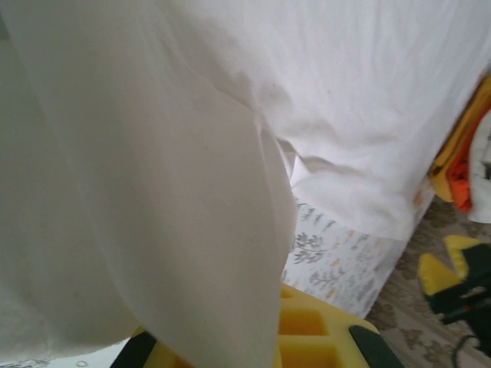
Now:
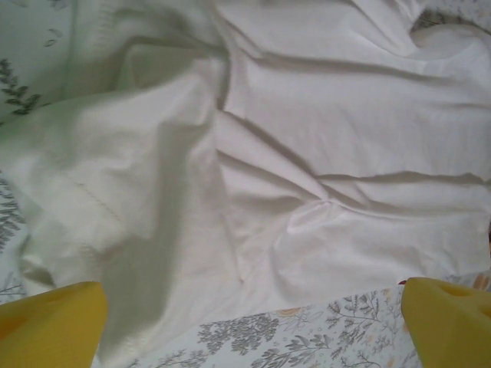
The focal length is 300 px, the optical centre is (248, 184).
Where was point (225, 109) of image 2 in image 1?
out of view
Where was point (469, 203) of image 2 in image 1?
[446, 94]
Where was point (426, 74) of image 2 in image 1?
out of view
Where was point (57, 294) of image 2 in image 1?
on the gripper
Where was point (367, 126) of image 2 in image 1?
out of view
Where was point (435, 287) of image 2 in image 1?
on the gripper
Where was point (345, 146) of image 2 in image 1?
out of view
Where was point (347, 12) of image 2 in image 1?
out of view
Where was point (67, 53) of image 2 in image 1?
out of view
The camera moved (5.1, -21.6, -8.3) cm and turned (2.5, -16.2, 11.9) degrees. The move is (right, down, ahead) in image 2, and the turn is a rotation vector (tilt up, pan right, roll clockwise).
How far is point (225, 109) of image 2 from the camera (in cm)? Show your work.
Same point in image 1: out of view, so can't triangulate
Depth ≈ 19.5 cm
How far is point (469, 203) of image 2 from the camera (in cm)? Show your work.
Same point in image 1: (446, 94)
Lens distortion: small
Corrected for the turn = (446, 94) rotated by (-2.5, 16.2, -11.9) degrees = (563, 28)
Disparity in y = 28 - 203 = -175 px
Pixels from centre = 28 - 184 = -156 px
Depth = (focal length · move down - pixels from centre · move ahead) / disparity = (300 · (-21.6) - (-156) · (-8.3)) / (-175) = (-6480 - 1294.8) / (-175) = -7774.8 / (-175) = 44.4 cm
